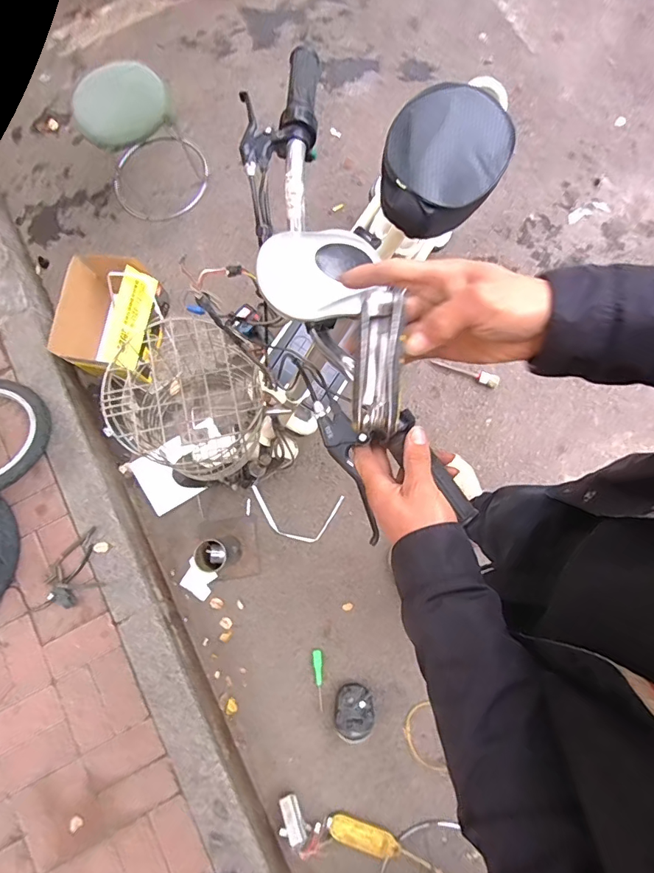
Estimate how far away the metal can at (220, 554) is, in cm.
131.4
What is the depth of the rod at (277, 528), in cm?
143.2
